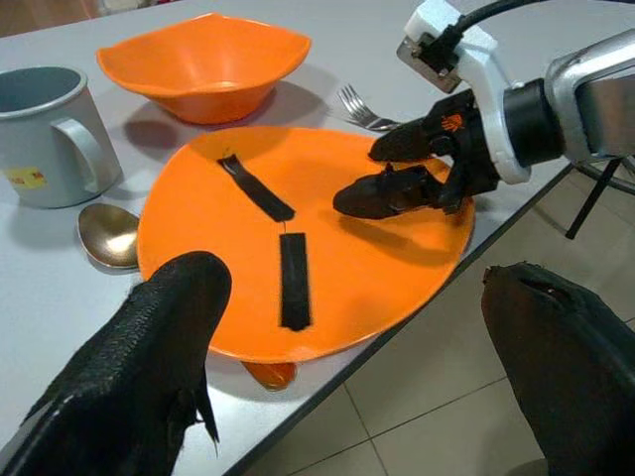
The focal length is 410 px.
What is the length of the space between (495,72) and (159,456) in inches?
8.99

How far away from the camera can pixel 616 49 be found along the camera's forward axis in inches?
7.21

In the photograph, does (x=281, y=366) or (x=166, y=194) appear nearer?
(x=281, y=366)

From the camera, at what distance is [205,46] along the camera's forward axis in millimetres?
430

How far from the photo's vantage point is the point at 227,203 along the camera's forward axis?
29.7cm

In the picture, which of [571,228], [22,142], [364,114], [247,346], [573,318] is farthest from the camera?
[571,228]

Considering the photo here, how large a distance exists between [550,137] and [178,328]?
211mm

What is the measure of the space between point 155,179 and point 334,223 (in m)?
0.135

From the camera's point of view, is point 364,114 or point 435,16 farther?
point 364,114

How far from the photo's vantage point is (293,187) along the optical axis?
0.311m

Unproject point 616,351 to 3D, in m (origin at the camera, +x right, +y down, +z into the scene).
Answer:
(0.045, 0.017, 0.062)

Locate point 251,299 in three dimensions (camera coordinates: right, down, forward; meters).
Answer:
(-0.043, 0.035, 0.239)

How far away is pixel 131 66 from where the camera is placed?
14.90 inches

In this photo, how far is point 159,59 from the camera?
40.5 cm

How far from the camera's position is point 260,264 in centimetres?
25.9

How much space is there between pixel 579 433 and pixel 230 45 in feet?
1.518

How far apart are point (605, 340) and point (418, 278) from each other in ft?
0.593

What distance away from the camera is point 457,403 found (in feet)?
2.733

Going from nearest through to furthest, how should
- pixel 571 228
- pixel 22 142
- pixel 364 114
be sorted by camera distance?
1. pixel 22 142
2. pixel 364 114
3. pixel 571 228

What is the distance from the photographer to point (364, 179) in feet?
0.875

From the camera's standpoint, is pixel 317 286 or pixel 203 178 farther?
pixel 203 178

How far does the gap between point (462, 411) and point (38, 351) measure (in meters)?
0.798

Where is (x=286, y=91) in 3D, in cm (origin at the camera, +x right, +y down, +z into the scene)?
(-4.1, -16.0, 43.5)
